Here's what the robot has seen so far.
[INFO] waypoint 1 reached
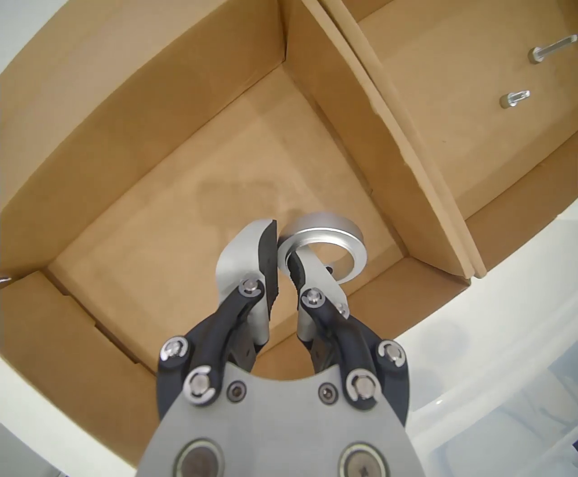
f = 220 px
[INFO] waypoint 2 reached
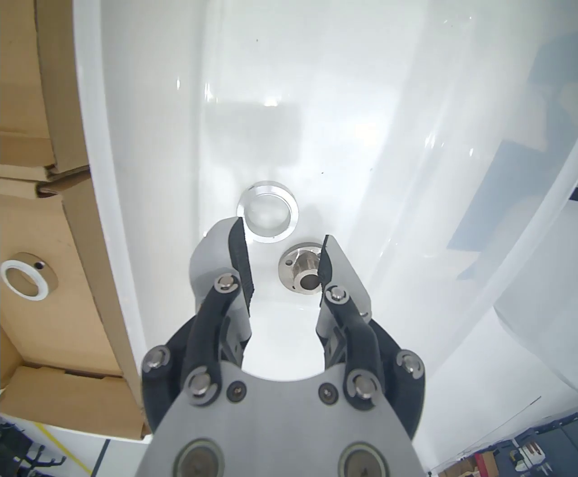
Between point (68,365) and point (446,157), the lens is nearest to point (446,157).
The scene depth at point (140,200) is 17.1 centimeters.
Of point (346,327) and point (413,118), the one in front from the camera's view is point (346,327).
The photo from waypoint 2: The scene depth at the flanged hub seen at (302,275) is 18.9 centimeters.
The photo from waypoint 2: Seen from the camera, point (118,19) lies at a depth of 11.6 centimeters.
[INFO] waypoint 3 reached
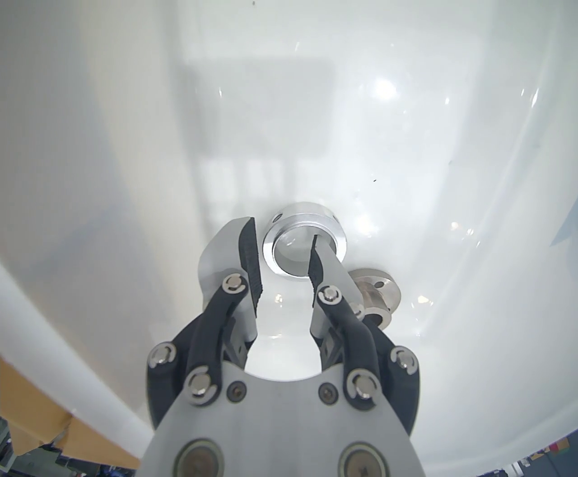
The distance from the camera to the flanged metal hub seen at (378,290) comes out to 14.8 centimeters.
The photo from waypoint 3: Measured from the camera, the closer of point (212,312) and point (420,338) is point (212,312).
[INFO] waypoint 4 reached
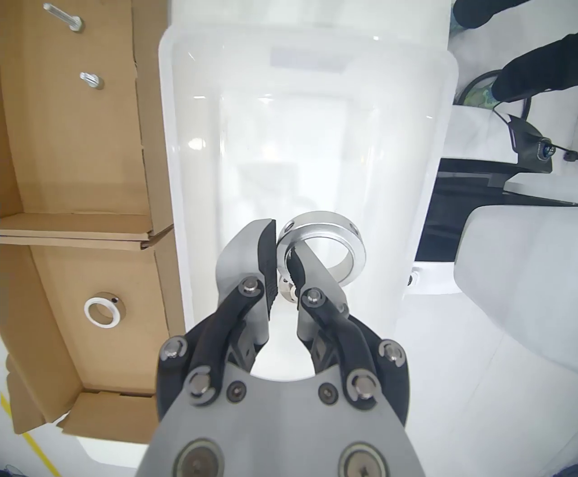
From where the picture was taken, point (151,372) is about 32.8 centimeters away.
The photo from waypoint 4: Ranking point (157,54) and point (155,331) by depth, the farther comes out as point (155,331).
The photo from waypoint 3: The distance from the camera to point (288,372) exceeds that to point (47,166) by 14.8 centimeters.
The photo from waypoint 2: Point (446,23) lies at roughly 12.7 centimeters from the camera.
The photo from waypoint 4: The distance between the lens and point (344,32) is 20.5 centimeters.
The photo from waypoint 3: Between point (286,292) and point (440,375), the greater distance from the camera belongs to point (440,375).
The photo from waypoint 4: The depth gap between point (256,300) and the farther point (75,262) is 18.6 centimeters.
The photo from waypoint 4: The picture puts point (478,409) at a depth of 146.4 centimeters.
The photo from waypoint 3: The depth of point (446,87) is 9.5 centimeters.
